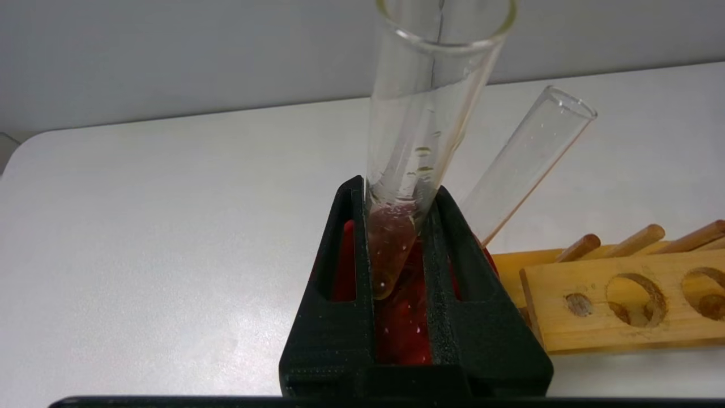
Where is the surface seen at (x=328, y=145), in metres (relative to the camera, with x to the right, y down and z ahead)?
(-0.025, -0.046, 0.304)

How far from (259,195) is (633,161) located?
11.23 inches

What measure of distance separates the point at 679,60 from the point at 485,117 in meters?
0.169

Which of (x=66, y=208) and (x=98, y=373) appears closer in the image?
(x=98, y=373)

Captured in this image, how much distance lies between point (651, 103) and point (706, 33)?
0.196 ft

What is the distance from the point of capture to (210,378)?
0.763 feet

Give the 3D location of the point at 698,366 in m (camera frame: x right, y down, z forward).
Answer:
(0.195, 0.095, 0.209)

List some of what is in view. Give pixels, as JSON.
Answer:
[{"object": "near-empty clear tube", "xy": [422, 113]}]

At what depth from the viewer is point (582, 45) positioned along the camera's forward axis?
0.926 ft

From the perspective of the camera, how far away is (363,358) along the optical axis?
0.070 metres

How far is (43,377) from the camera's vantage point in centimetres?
24.5

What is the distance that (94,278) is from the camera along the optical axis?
0.272 meters

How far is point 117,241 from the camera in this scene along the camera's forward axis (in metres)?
0.284

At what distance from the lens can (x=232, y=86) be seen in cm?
30.8

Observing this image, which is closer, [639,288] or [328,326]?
[328,326]

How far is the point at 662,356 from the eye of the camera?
21.3 cm

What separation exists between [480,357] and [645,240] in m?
0.157

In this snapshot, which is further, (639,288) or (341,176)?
(341,176)
